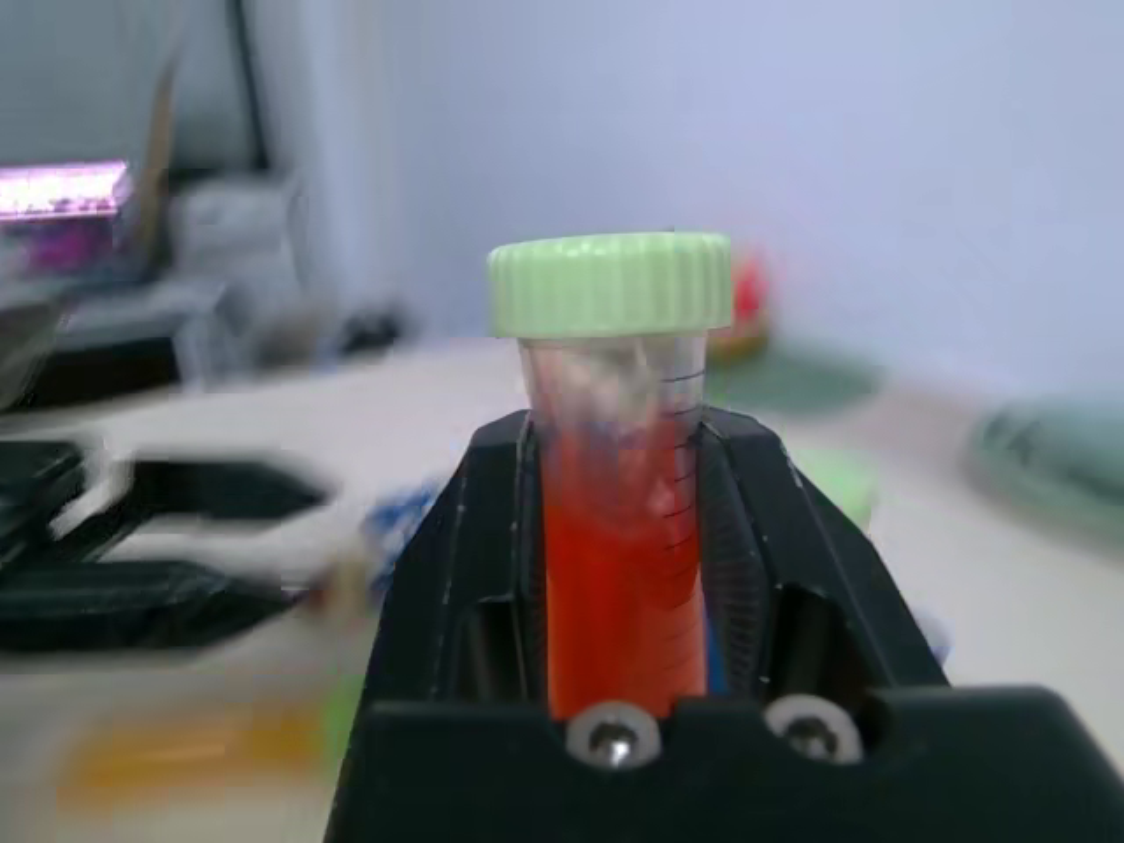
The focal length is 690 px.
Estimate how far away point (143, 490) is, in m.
0.248
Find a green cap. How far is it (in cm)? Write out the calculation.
Position in the image: (599, 285)
Edge pixels: (491, 291), (730, 279)
Apparent size = √((730 − 491)² + (291 − 279)²) = 239 px
True size ≈ 3.0 cm
Distance from the camera = focal length × true size / apparent size = 690 × 3.0 / 239 = 8.7 cm
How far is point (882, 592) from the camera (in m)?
0.068
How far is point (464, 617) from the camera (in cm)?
6.6
